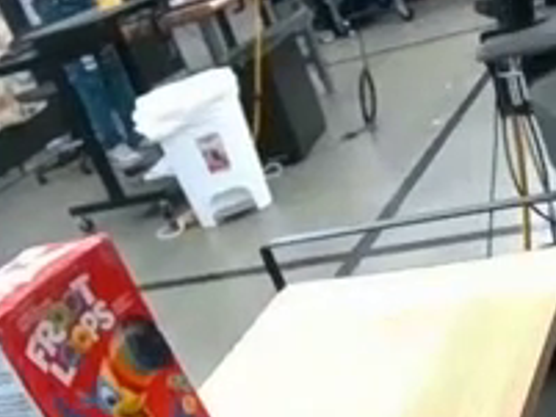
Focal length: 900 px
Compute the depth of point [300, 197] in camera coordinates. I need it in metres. 3.910 metres
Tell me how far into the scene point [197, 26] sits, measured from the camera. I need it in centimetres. 471.8 centimetres
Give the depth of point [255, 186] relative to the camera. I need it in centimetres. 400.0 centimetres
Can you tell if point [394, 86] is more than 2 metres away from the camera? Yes
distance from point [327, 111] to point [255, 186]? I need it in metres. 1.086 metres
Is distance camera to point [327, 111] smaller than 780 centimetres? Yes
